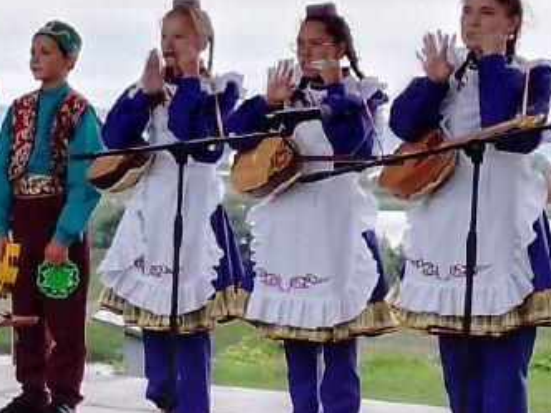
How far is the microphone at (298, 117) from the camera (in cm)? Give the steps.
Edges: (266, 119), (331, 114)
Actual size across the line of sight ≈ 16.1 cm
Size in pixels = sqrt((331 - 266)^2 + (119 - 114)^2) = 65 px
Focal length ≈ 1810 px
Depth = focal length * actual size / size in pixels = 1810 * 16.1 / 65 = 448.3 cm
